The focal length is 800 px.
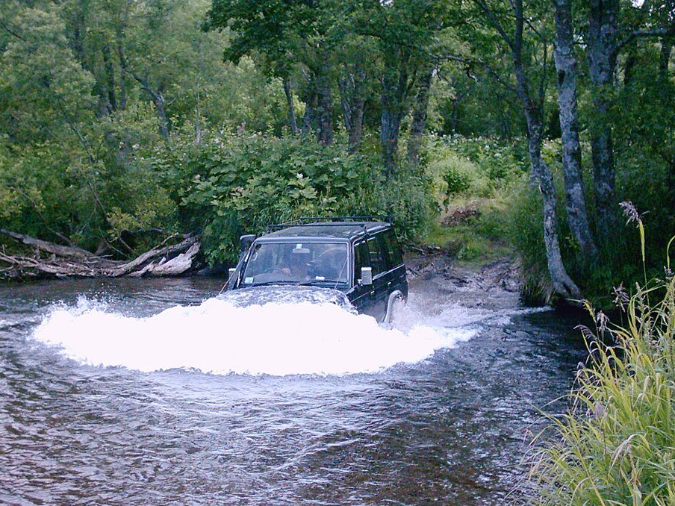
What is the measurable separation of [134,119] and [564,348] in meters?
18.9

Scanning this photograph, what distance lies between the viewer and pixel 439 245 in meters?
22.7

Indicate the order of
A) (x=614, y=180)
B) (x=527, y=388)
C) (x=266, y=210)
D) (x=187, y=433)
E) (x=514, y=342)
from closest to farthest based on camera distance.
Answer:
(x=187, y=433) < (x=527, y=388) < (x=514, y=342) < (x=614, y=180) < (x=266, y=210)

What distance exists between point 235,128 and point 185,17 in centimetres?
581

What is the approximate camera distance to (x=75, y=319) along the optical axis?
15.2 m

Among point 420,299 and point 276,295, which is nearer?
point 276,295

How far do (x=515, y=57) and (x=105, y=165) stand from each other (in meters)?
14.9

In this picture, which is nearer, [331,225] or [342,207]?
[331,225]

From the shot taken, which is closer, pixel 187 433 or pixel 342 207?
pixel 187 433

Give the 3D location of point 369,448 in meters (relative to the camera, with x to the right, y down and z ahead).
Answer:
(0.33, 2.02, 8.24)

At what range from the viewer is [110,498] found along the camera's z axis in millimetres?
6913

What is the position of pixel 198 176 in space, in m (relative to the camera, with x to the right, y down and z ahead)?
(-4.05, -2.24, 23.33)

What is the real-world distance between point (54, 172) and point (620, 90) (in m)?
18.2

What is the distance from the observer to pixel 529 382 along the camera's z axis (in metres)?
10.9

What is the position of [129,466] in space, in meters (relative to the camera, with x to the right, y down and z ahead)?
(-2.04, 2.10, 7.70)

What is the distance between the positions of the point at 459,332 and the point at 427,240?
877 cm

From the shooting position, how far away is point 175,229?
24000 mm

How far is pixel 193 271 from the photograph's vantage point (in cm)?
2294

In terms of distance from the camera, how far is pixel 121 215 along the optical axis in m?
24.4

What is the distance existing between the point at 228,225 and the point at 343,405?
503 inches

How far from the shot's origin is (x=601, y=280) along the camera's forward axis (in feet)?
50.8

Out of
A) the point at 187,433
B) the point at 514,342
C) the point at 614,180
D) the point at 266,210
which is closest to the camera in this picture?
the point at 187,433

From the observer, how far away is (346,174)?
22.0 meters
